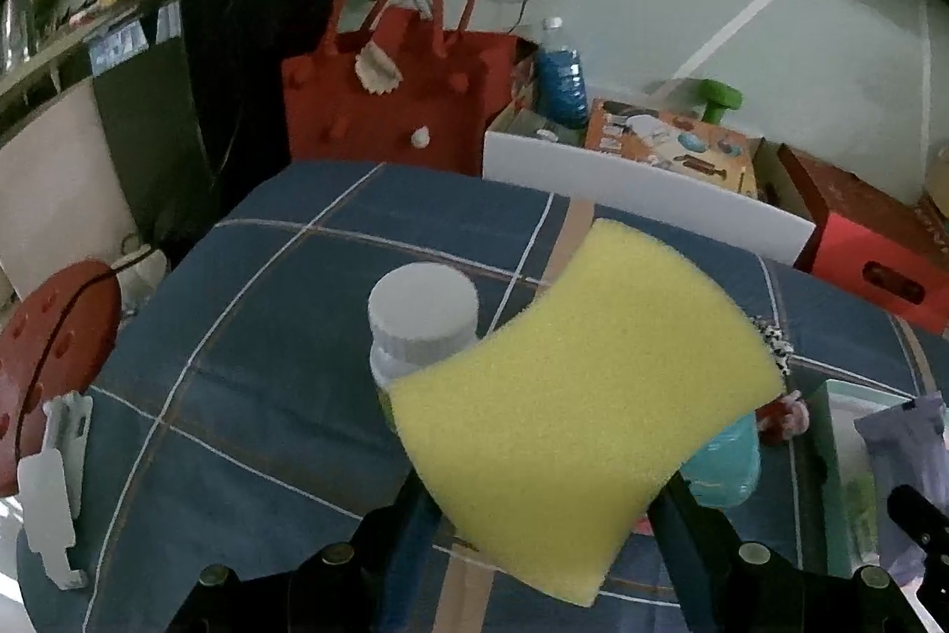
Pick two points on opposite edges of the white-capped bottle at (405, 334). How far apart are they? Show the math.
Physical size ~ 6.7 cm
Opposite edges: (371, 371), (462, 273)
Size in the image = sqrt((462 - 371)**2 + (371 - 273)**2) = 134 px
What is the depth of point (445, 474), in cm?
10.2
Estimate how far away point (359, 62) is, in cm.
41.0
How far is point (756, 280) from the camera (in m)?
0.41
